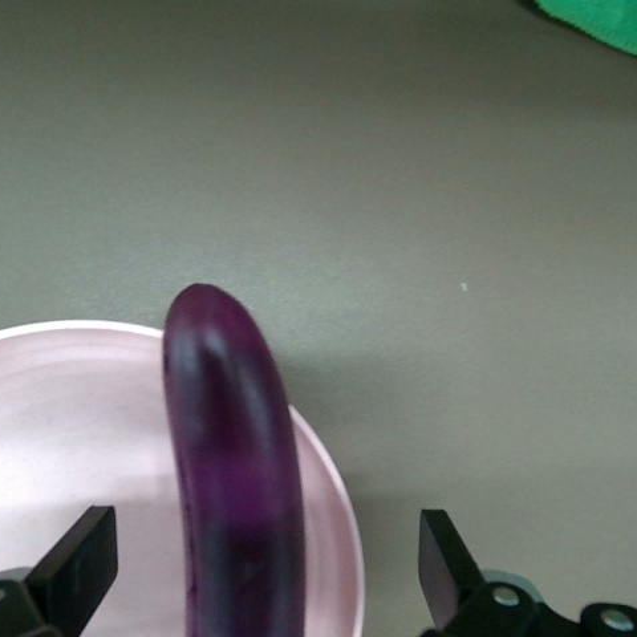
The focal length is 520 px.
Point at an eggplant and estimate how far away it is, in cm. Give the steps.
Location: (231, 478)
Opposite edges: (176, 466), (298, 456)
Apparent size = sqrt((298 - 176)^2 + (466 - 456)^2) = 122 px
Physical size: about 3.7 cm
Depth = focal length * physical size / apparent size = 520 * 3.7 / 122 = 15.8 cm
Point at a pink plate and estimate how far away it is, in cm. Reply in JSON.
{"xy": [7, 438], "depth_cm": 18.4}
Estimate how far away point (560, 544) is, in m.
0.23
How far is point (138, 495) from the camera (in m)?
0.19
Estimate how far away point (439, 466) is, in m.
0.22
